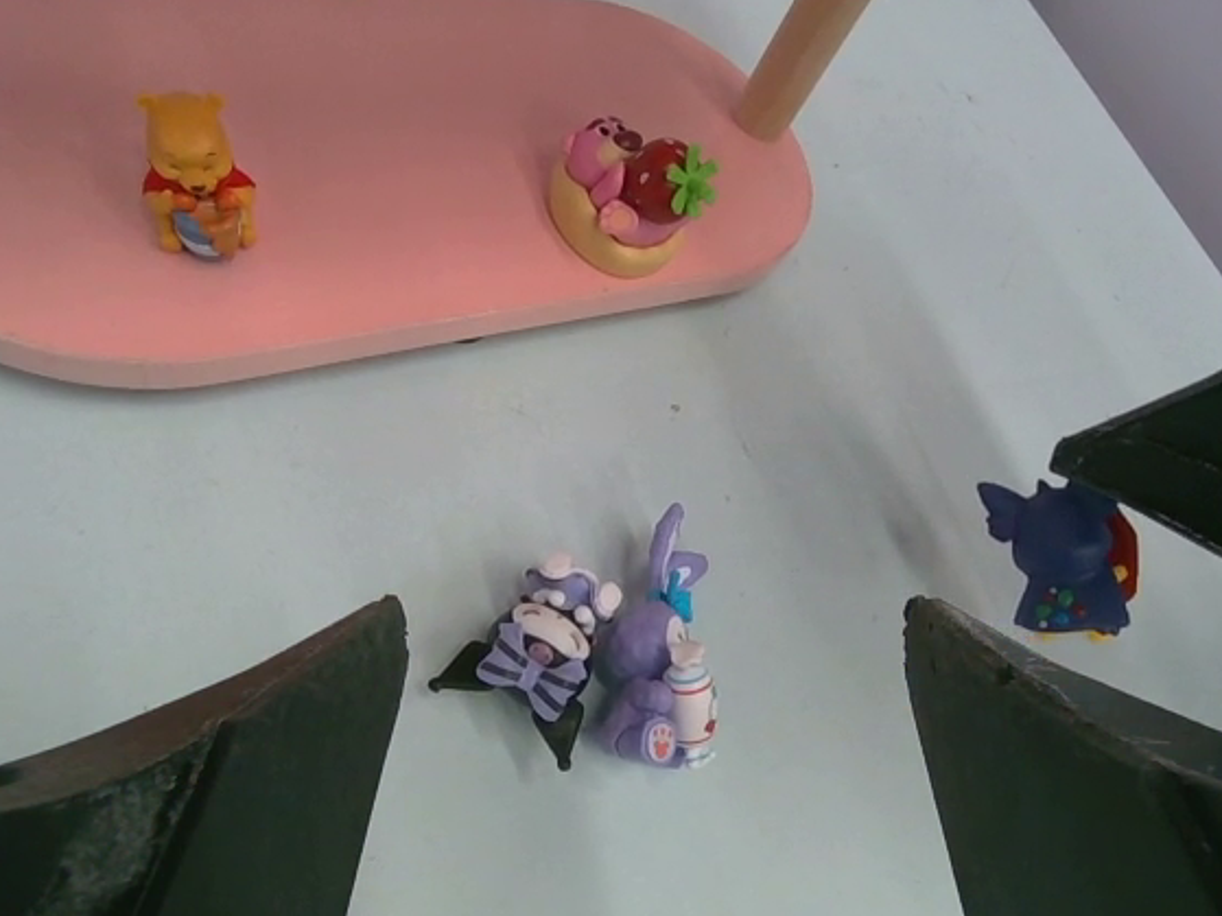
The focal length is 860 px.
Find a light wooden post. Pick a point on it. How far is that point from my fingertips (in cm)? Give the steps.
Where the fingertips would meet: at (650, 622), depth ≈ 14.9 cm
Light wooden post: at (816, 27), depth ≈ 38.7 cm
Forward = object depth − fingertip depth = 38.7 − 14.9 = 23.8 cm
Right of the fingertips ≈ 7.3 cm
Down from the fingertips ≈ -24.3 cm
Total distance = √(forward² + right² + down²) = √(23.8² + 7.3² + (-24.3)²) = 34.8 cm
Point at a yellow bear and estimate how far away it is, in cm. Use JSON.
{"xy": [195, 175], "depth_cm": 25.6}
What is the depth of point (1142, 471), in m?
0.301
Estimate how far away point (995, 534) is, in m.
0.342
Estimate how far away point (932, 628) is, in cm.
13.5
